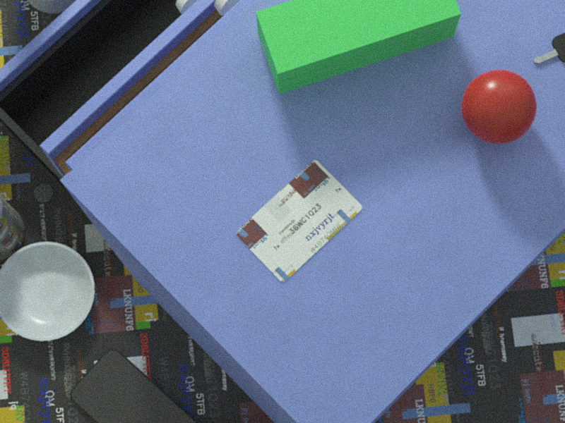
Q1. How far is the spot at pixel (55, 250) from me, looking through this camera (inches)?
A1. ~58.3 in

Q2. Between the spot at pixel (224, 334) and the block at (347, 34), what's the distance (inches)?
A2. ~9.6 in

Q3. So how far away from us is the ball at (498, 106) in this picture (inches)?
A3. ~38.7 in

Q4. hey which is further back, the coin at (43, 193) or the card at (299, 221)
A4. The coin

Q5. What's the depth of the block at (347, 34) in this frame (inches)?
A5. ~39.5 in

Q6. I need to know which is nearer the camera, the spot at pixel (381, 8) or the spot at pixel (520, 395).
A6. The spot at pixel (381, 8)

